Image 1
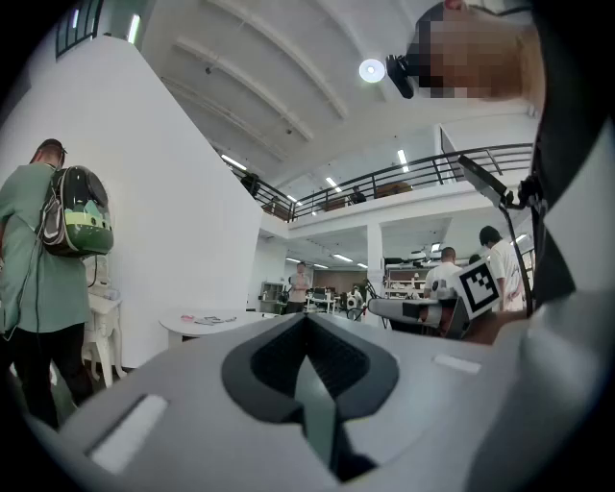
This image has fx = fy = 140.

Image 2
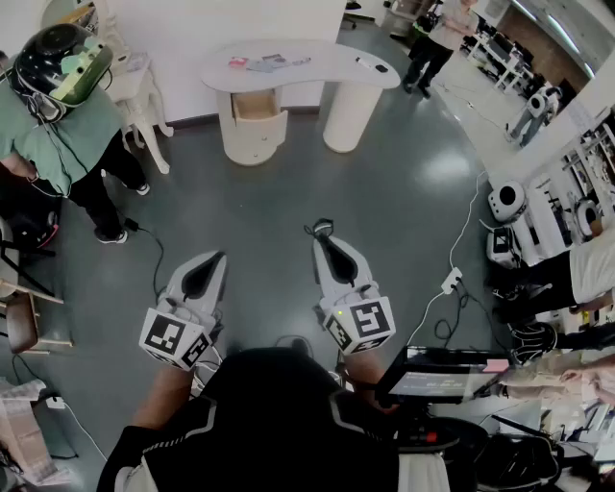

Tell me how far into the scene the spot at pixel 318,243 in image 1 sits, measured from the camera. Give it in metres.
4.94 m
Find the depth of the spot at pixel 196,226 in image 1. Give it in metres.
1.24 m
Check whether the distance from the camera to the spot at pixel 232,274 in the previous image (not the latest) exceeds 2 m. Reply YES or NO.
NO
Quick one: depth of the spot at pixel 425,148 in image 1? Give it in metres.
3.79 m
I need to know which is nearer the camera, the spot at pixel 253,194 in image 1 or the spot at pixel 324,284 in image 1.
the spot at pixel 253,194 in image 1
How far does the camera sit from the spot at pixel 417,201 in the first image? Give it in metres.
2.12 m
